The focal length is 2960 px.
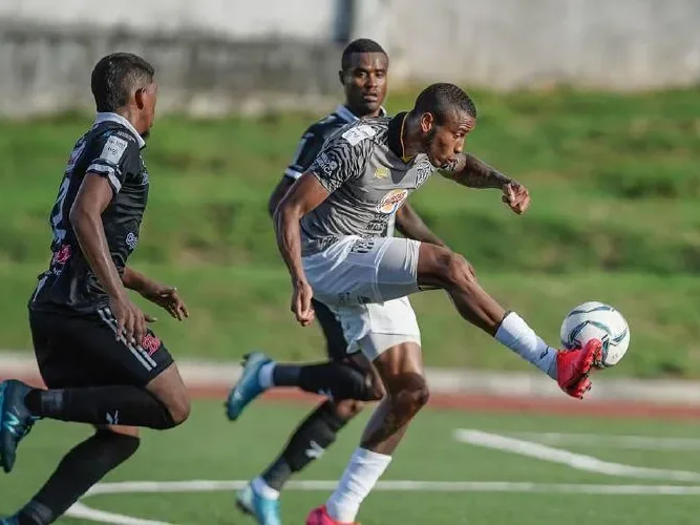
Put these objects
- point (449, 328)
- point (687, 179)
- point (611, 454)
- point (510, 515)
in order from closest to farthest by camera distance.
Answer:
point (510, 515) < point (611, 454) < point (449, 328) < point (687, 179)

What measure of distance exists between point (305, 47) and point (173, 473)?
32.5 meters

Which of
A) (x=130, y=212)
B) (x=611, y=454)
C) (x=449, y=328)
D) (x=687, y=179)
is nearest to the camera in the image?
(x=130, y=212)

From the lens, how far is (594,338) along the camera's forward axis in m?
14.2

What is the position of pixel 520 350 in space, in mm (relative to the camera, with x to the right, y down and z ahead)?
(829, 427, 14445)

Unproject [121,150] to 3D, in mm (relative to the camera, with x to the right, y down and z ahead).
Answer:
(-1044, -510, 13517)

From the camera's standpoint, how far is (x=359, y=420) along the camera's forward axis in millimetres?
27500

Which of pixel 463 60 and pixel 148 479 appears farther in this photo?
pixel 463 60

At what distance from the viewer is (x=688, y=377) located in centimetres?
3434

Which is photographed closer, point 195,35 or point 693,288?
point 693,288

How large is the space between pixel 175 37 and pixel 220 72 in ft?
3.50

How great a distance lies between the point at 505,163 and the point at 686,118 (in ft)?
15.6

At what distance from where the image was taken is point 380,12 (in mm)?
53062

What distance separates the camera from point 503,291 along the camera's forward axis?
37748mm

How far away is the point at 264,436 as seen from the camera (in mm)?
24813

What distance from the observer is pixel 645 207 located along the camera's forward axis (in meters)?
45.3

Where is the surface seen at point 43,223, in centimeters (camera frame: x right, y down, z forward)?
(-440, -56, 4250)

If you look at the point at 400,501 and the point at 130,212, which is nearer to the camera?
the point at 130,212

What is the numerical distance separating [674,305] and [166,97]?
18110 millimetres

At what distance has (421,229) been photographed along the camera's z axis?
17.5 m

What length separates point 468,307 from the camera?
47.1 feet

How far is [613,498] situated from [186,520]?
3.36 m

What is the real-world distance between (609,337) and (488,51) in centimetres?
4053
